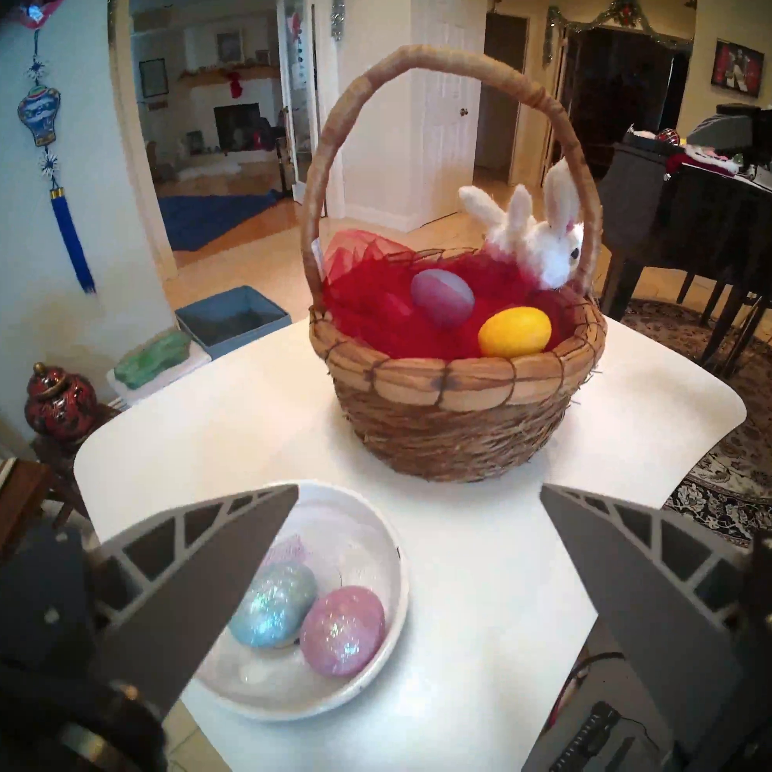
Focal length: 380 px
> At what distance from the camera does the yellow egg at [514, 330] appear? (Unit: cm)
25.4
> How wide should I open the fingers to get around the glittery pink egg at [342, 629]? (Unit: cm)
4.0
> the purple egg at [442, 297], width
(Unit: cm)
5.0
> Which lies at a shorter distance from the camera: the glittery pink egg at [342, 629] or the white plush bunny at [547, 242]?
glittery pink egg
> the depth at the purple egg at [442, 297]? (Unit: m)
0.270
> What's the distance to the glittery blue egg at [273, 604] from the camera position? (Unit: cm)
18.7
